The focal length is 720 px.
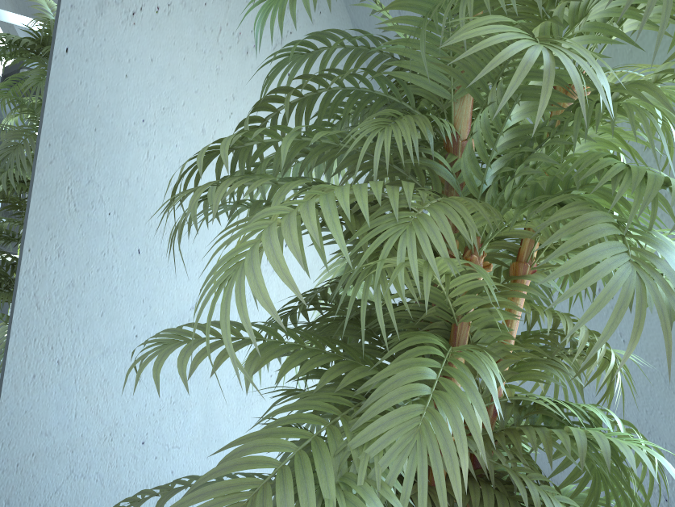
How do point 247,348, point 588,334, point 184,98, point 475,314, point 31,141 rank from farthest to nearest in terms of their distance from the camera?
point 247,348
point 184,98
point 31,141
point 588,334
point 475,314

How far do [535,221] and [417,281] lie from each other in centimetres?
31

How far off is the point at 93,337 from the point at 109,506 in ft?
1.51

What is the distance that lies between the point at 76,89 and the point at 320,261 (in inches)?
34.6

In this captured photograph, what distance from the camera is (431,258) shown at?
0.75 metres

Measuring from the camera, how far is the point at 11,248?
66.3 inches

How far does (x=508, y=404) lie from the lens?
3.58 ft

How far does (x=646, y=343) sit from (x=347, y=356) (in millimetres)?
1153

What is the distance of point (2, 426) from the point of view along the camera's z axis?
5.58 ft

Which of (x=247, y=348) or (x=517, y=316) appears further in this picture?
(x=247, y=348)

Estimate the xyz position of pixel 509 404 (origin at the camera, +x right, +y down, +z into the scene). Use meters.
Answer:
(0.26, 0.23, 1.09)

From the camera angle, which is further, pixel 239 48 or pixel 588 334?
pixel 239 48

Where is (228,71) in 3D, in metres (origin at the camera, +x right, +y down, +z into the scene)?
(-0.30, -0.50, 1.96)

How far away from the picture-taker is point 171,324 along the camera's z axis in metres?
1.94

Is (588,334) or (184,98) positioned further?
(184,98)

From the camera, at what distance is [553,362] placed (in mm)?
1182

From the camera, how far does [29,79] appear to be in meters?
1.67

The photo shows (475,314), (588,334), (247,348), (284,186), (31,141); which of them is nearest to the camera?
(284,186)

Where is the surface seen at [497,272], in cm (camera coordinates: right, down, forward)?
(24, 3, 110)

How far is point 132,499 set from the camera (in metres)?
1.04

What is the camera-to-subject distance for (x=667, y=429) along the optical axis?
6.90 feet

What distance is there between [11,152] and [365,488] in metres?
1.31

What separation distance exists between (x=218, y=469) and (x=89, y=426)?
123 cm
